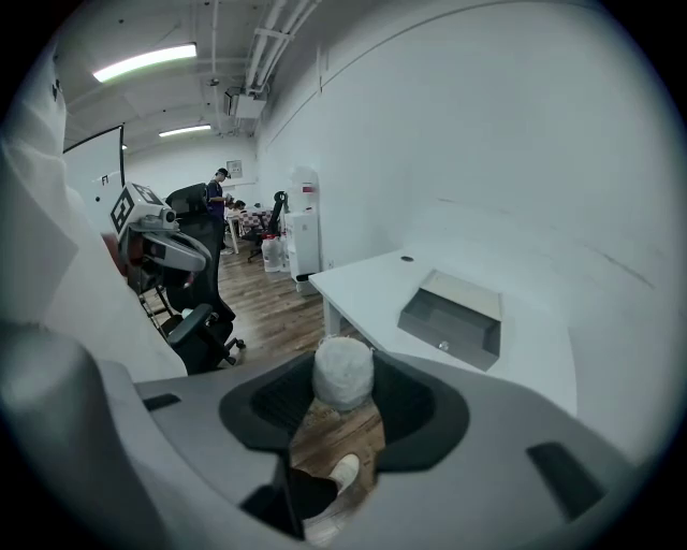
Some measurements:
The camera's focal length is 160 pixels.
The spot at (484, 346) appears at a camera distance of 30.0 cm.
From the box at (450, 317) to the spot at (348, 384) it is 42.8 cm.
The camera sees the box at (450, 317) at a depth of 39.9 cm.
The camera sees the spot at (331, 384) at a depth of 9.0 cm.
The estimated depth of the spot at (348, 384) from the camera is 9.0 cm.
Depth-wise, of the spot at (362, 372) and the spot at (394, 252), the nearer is the spot at (362, 372).
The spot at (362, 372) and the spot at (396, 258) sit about 74.5 cm from each other.
